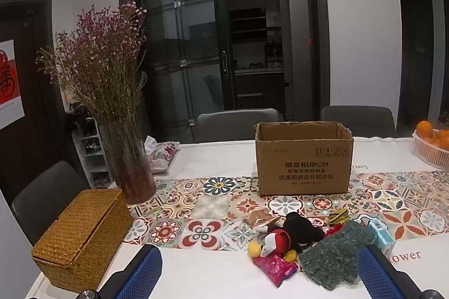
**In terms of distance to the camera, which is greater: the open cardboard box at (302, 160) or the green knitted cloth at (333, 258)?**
open cardboard box

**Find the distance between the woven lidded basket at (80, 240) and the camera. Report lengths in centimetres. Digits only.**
36.1

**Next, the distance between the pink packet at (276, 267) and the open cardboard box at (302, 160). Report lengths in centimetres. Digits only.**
26.7

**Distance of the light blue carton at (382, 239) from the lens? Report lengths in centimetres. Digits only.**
38.5

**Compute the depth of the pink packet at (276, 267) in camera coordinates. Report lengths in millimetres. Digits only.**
395

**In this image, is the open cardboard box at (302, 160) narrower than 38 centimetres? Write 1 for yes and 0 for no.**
1

